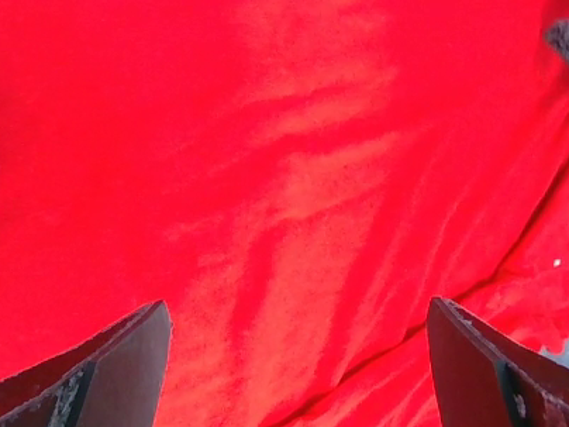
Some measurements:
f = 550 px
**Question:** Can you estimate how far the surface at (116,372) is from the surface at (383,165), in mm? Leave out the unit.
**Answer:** 188

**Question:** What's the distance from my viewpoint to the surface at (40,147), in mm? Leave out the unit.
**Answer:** 164

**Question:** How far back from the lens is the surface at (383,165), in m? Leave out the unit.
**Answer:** 0.267

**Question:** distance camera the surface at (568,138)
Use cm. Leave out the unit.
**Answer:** 38.7

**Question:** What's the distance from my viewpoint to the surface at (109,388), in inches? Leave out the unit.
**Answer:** 4.0

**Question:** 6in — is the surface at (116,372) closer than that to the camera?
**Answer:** Yes.

